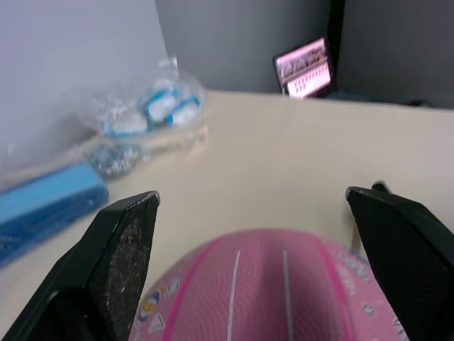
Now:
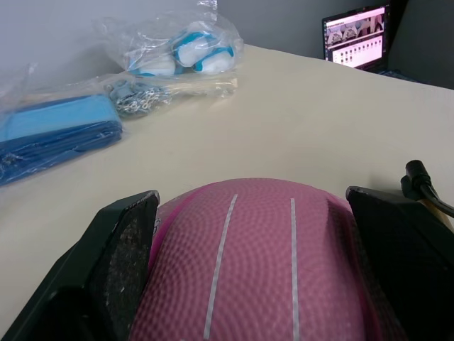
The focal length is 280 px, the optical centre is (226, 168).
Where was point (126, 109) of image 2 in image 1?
[108, 171]
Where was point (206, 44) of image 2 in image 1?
[173, 98]
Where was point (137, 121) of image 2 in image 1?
[121, 181]
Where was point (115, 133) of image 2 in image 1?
[102, 197]
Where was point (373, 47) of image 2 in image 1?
[321, 73]
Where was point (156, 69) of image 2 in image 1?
[130, 128]
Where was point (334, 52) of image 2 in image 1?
[288, 83]
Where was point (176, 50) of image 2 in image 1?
[146, 108]
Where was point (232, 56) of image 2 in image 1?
[198, 105]
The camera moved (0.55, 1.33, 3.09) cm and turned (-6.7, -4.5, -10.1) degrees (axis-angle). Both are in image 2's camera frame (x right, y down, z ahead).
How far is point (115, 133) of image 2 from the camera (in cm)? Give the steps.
Same point in image 1: (102, 197)
Lens distortion: small
Without the rotation = (102, 197) rotated by (6.7, 4.5, 10.1) degrees = (127, 144)
Shift in x = 127 − 115 = 12 px
Pixels from centre = 127 − 226 = -99 px
Depth = (focal length × move right − pixels from centre × move ahead) / shift = (280 × 0.55 − (-99) × 3.09) / 12 = (154 − (-305.91)) / 12 = 459.91 / 12 = 38.3 cm
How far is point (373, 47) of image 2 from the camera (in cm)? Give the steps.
Same point in image 1: (321, 73)
Lens distortion: small
Without the rotation = (321, 73) rotated by (6.7, 4.5, 10.1) degrees = (371, 53)
Shift in y = 53 − 47 = 6 px, too small to triangulate
Depth ≈ 96.9 cm
